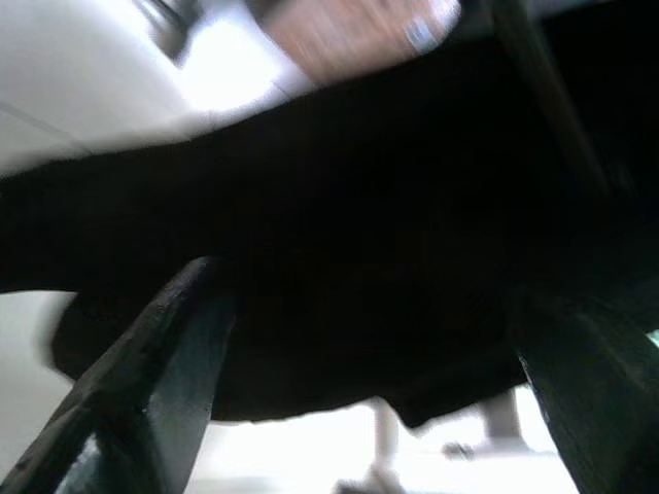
Operator: Camera distance of the spot at pixel x=197, y=27 (metres)? Roughly is fine. Format: JSON
Robot: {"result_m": 0.95}
Operator: How far from the camera would you say the spot at pixel x=543, y=412 is (metres)? Roughly is fine. Format: JSON
Robot: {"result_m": 0.09}
Operator: Find the distance between the spot at pixel x=607, y=373 and the camera. [metres] Roughly is fine. Format: JSON
Robot: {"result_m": 0.07}
Operator: hey which is further back, the spot at pixel x=542, y=345 or the spot at pixel x=58, y=413
Format: JSON
Robot: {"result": "spot at pixel x=542, y=345"}
Operator: Camera distance of the spot at pixel x=616, y=374 (metres)? Roughly is fine. Format: JSON
Robot: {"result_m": 0.06}
Operator: Length of the straight line joining the spot at pixel x=616, y=374 and the spot at pixel x=542, y=345 (metres)? Roughly is fine. Format: JSON
Robot: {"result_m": 0.02}
Operator: How far off is the spot at pixel x=543, y=412 from the spot at pixel x=197, y=27 (metres)? Roughly is fine. Format: JSON
Robot: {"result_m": 1.09}
